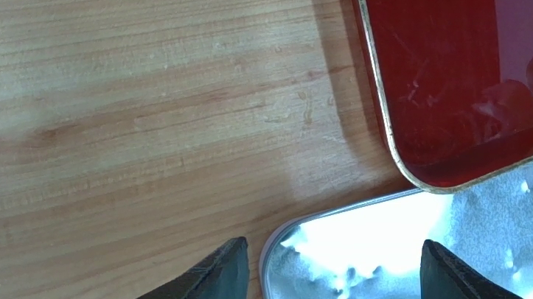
If only the left half of the picture were kept, would the part of the red tray at (x=466, y=6) be cropped out? Answer: yes
A puck slides from the pale rectangular metal tin at (x=522, y=224) horizontally toward the right border of the image. Will it go over the image's central vertical line? Answer: no
